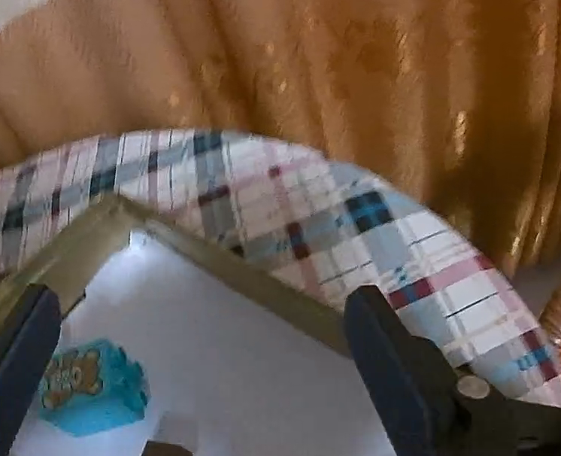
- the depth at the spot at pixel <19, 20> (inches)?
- The depth is 12.2 in.
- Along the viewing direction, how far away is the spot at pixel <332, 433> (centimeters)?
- Around 17.4 cm.
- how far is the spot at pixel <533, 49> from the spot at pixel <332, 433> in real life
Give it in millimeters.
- Looks like 475 mm.
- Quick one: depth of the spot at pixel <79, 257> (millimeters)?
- It's roughly 245 mm from the lens.
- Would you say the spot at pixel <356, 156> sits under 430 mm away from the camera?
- no
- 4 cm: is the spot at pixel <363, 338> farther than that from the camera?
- yes
